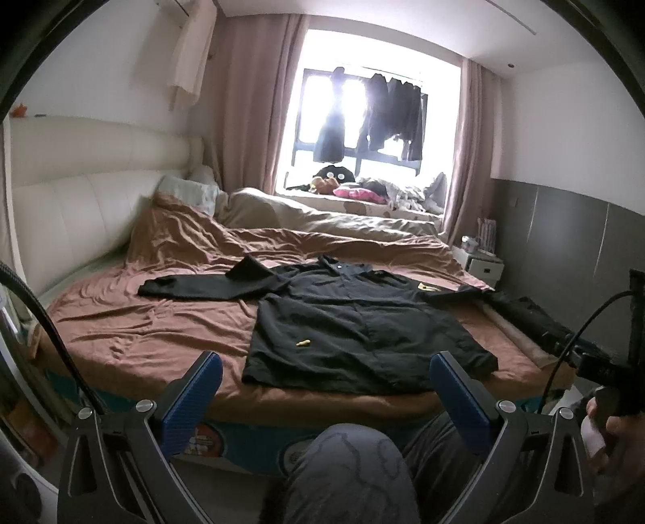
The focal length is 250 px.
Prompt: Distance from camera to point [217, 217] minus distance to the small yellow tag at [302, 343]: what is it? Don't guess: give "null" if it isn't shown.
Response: 81.5 centimeters

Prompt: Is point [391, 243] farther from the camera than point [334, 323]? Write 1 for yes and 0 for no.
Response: 1

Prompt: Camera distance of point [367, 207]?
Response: 198.0 centimeters

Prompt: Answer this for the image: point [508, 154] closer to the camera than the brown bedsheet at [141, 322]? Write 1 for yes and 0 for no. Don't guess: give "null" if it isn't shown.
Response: 0

